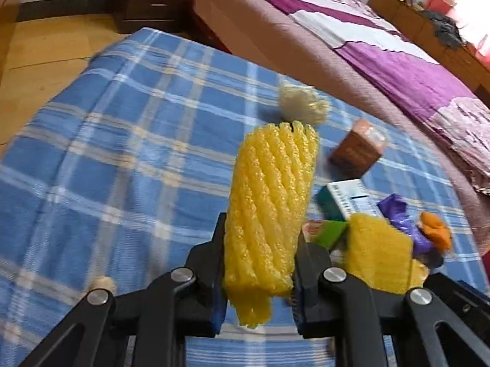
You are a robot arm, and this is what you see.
Tip to tip, the orange box measures about 63 mm.
Relative to the camera, the orange box sits at a depth of 290 mm.
